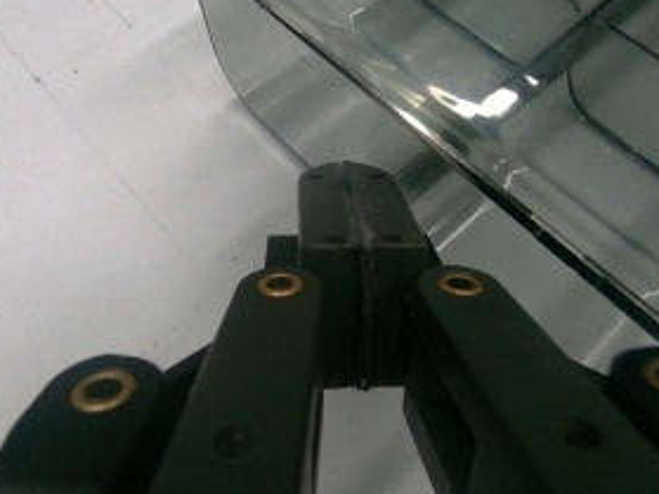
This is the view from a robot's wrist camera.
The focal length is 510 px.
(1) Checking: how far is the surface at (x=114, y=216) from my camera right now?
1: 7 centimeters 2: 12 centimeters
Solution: 2
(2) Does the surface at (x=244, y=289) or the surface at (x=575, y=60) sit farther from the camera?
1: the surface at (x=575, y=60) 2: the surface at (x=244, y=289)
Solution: 1
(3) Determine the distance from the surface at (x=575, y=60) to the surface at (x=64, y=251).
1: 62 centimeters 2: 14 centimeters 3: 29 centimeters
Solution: 2
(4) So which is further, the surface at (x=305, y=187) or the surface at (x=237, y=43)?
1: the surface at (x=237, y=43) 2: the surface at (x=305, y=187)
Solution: 1
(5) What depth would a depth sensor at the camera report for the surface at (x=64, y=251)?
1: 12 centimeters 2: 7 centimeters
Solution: 1
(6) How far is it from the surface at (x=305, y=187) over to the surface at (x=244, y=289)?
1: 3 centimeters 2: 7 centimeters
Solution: 1
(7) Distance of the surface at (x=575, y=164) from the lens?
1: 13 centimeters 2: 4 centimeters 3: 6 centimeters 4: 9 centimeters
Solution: 1
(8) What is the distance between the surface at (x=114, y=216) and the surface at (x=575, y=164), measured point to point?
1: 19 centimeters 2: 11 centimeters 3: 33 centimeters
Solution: 2
